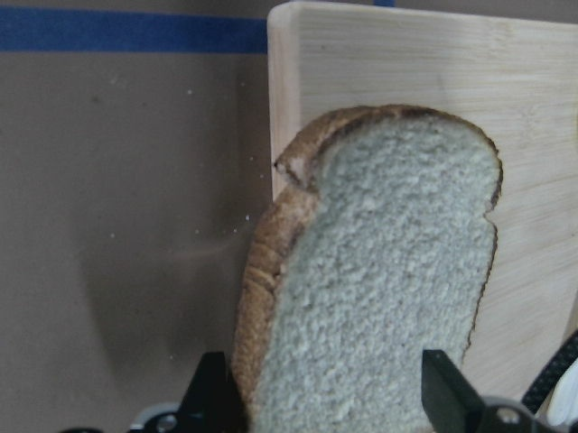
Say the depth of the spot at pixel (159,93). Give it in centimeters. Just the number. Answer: 11.9
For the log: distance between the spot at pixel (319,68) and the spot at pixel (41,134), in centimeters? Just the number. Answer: 8.1
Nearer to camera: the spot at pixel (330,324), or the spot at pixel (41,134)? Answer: spot at pixel (41,134)
